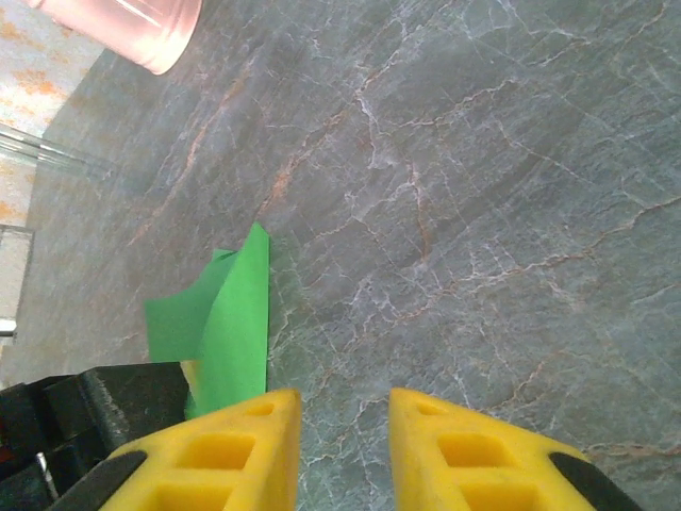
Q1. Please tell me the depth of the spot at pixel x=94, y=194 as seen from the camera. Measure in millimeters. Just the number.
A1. 429

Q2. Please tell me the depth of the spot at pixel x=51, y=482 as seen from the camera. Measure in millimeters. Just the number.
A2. 137

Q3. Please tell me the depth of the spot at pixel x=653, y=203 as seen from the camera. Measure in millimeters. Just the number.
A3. 114

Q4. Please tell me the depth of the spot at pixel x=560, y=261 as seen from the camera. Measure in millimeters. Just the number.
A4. 127

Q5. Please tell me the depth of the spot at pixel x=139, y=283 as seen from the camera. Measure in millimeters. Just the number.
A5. 312

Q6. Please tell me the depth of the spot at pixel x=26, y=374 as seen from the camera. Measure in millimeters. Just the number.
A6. 450

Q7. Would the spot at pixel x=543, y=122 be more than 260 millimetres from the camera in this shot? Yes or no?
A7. No

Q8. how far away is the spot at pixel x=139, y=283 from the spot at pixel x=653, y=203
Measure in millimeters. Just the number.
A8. 314

